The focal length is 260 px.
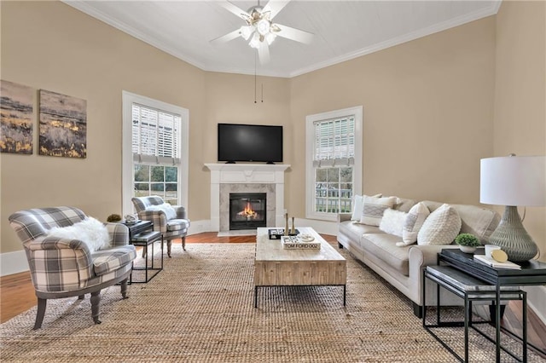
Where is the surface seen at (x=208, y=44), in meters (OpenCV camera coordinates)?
(-1.19, -2.54, 4.74)

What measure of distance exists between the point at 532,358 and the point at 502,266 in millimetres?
664

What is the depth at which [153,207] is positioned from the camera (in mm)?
3996

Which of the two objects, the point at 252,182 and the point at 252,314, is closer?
the point at 252,314

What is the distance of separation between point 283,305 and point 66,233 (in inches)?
77.4

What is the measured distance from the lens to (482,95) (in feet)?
12.4

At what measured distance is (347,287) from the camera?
2.77m

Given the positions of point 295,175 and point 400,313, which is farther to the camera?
point 295,175

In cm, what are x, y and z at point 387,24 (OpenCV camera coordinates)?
(184, -252, 409)

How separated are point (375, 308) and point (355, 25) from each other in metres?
4.13

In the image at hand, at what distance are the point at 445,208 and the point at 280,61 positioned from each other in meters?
4.28

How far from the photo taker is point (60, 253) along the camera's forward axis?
76.4 inches

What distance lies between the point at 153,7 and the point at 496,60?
501 centimetres

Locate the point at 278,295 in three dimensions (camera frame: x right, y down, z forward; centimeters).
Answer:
(6, 115, 257)

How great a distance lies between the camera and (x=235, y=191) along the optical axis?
569cm

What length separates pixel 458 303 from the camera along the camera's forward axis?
2.15m

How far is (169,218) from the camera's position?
4.05 m

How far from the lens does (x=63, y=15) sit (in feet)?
11.4

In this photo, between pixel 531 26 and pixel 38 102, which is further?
pixel 38 102

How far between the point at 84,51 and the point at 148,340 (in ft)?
13.1

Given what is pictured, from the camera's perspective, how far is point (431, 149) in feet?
13.7

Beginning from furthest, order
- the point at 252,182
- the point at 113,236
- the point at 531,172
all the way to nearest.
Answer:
the point at 252,182, the point at 113,236, the point at 531,172

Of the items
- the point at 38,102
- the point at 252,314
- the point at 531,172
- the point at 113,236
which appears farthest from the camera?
the point at 38,102
